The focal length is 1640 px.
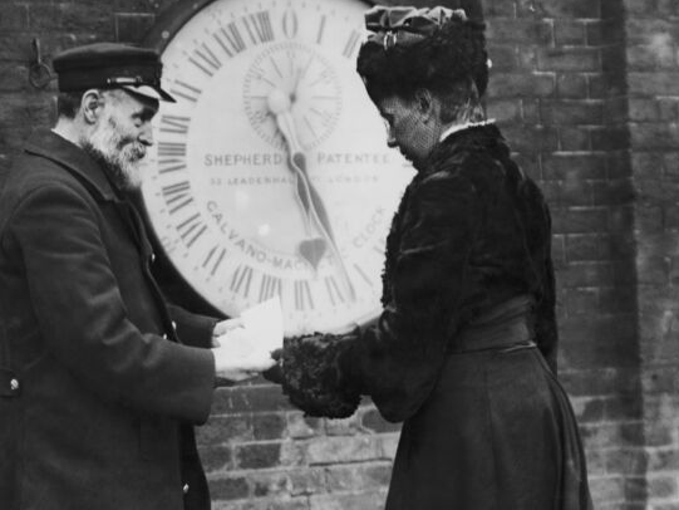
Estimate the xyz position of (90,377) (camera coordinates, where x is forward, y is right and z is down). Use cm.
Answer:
(370, -56, 28)

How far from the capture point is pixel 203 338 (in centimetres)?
434

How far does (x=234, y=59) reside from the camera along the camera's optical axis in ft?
18.5

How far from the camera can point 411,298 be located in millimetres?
3693

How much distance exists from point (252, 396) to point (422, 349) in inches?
81.1

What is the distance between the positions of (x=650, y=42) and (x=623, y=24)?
13cm

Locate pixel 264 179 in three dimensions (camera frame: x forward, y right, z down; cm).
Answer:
(569, -26, -26)

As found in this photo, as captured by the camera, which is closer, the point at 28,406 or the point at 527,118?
the point at 28,406

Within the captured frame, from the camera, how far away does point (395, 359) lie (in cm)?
374

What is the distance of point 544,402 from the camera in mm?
3863

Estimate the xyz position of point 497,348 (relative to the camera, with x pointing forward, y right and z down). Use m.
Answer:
(3.84, 0.37, 0.22)

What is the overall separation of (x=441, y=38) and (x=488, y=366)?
2.54 feet

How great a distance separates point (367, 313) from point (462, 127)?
1.99 metres

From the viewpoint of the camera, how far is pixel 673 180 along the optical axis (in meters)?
6.16

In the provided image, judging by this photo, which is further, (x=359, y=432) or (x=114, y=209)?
(x=359, y=432)

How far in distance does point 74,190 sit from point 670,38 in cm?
312

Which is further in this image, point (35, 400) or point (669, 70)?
point (669, 70)

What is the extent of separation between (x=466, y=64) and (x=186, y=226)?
1.92m

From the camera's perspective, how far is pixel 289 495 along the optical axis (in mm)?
5729

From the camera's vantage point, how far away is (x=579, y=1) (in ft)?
20.3

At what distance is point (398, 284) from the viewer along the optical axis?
3.71 meters
